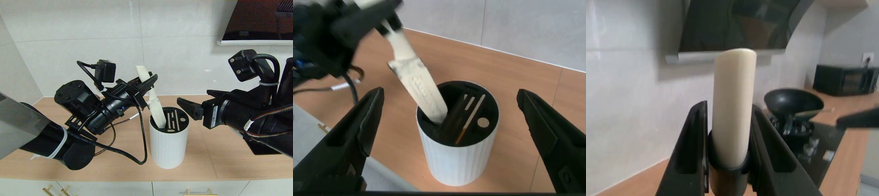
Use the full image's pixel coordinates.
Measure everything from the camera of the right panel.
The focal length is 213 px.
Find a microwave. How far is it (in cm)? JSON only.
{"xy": [845, 79], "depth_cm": 145.6}
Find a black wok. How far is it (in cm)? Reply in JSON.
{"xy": [793, 103], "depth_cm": 101.8}
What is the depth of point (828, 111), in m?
1.199
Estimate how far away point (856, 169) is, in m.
0.669
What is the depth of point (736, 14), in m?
0.636
